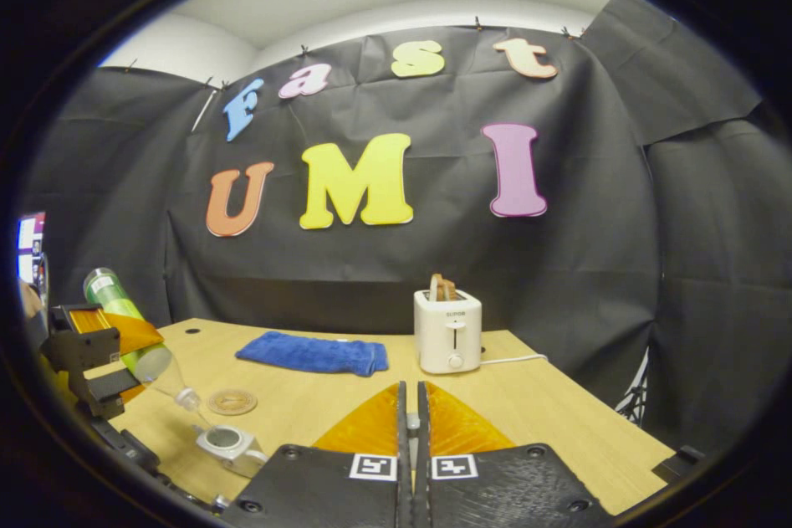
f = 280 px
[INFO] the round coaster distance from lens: 37.0 centimeters
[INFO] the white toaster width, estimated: 13.0 centimeters
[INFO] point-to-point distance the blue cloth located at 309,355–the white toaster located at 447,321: 34.3 centimeters
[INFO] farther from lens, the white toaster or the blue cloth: the blue cloth
